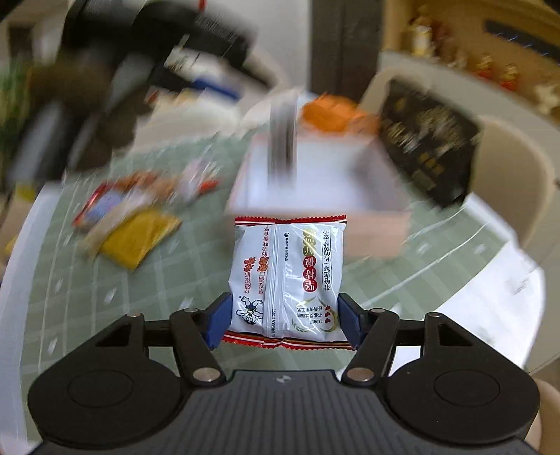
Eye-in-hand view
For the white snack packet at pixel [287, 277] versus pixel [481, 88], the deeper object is pixel [481, 88].
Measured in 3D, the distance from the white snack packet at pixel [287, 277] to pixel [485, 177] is 68.8 centimetres.
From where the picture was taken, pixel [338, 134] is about 44.3 centimetres away.
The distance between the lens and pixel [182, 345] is 6.8 centimetres.
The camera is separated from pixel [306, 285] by 12.8 centimetres.
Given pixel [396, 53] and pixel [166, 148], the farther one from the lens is pixel [396, 53].
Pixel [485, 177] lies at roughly 52.4 centimetres from the camera.
